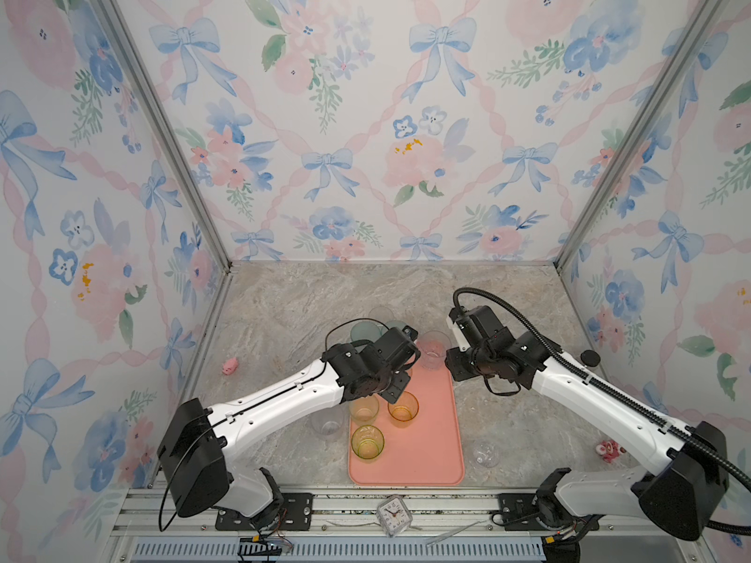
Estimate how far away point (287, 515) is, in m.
0.75
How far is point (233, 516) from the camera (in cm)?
74.7
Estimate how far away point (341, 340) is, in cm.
104.6
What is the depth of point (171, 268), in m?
0.96
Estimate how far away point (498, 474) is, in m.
0.81
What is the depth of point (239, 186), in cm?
106.0
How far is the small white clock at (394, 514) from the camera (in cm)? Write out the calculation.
Physical span: about 7.2 cm
Edges: (378, 522), (409, 507)
Apparent span = sqrt((409 - 378)^2 + (522 - 507)^2) = 34 px
Focal length: about 350 px
Depth = focal length * physical span / apparent span = 350 * 7.2 / 34 = 74.1 cm
